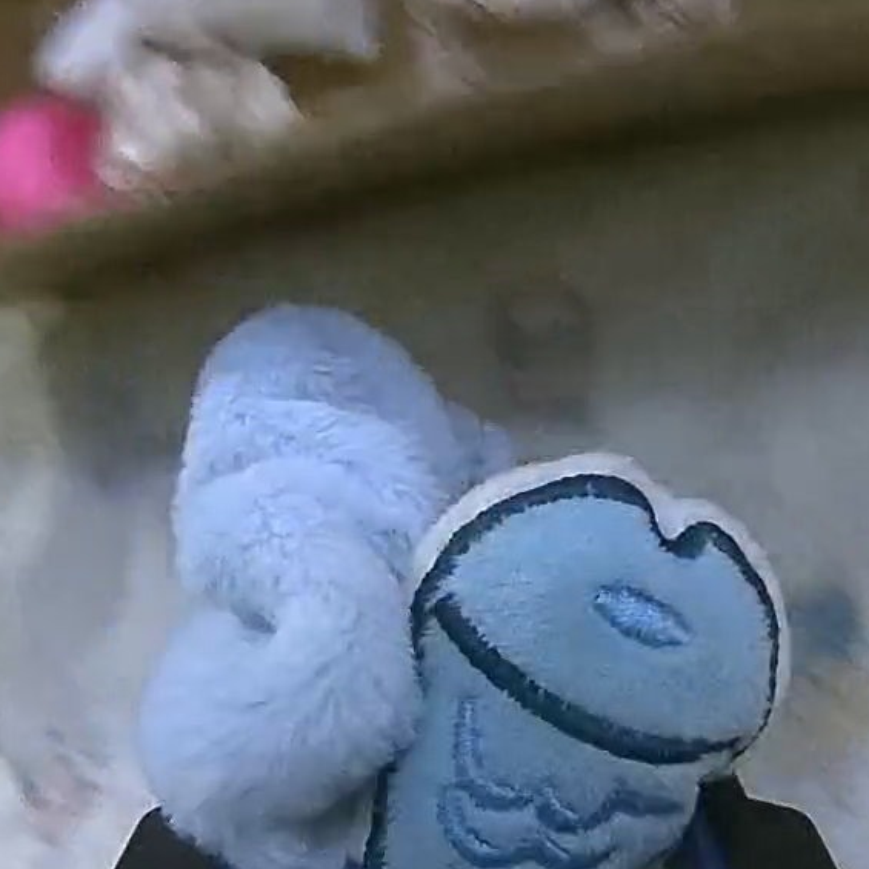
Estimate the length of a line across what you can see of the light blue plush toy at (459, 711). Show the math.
Real size ~ 6.0 cm
Endpoints: (178, 565), (683, 828)
Size in the image = sqrt((683 - 178)**2 + (828 - 565)**2) = 569 px
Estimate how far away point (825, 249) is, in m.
0.144
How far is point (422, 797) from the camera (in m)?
0.088
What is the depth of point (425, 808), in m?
0.087
